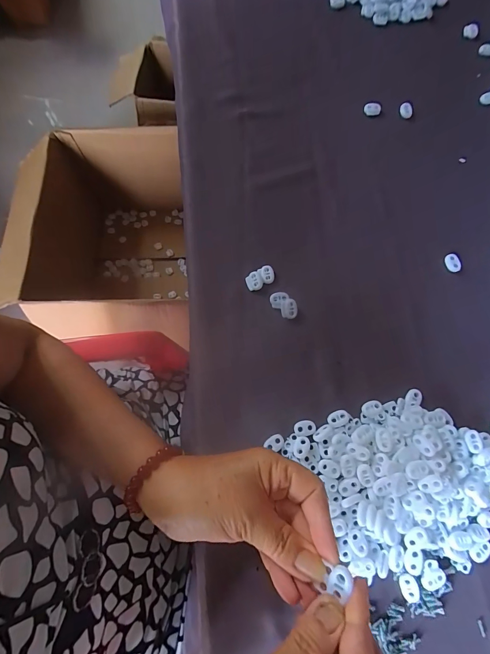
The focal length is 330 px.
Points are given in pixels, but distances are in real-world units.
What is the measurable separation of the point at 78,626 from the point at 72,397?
0.580 feet

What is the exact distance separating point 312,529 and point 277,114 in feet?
1.609

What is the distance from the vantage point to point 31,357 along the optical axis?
0.939 feet

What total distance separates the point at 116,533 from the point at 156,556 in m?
0.065

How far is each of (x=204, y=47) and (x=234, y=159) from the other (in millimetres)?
206

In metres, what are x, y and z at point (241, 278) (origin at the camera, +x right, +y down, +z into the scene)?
(-0.004, -0.058, 0.391)

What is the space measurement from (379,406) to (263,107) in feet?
1.394

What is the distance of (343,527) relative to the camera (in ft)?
1.037

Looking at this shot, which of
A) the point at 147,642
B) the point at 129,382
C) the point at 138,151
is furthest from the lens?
the point at 138,151

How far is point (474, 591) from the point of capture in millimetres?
309

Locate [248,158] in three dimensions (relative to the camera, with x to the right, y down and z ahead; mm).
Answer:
(5, -225, 434)

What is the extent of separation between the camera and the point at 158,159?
841 millimetres

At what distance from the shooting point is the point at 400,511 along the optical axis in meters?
0.309

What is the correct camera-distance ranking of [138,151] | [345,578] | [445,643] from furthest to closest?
[138,151]
[445,643]
[345,578]

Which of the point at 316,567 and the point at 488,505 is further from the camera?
the point at 488,505

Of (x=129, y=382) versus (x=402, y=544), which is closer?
(x=402, y=544)

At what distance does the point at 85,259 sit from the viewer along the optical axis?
3.069 ft

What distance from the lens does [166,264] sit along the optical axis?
37.94 inches

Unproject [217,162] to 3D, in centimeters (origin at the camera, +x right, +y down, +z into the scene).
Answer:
(-3.7, -21.8, 43.2)

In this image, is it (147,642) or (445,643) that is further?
(147,642)

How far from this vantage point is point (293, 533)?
8.88 inches

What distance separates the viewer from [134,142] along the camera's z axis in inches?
30.69

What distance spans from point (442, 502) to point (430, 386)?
0.457 ft
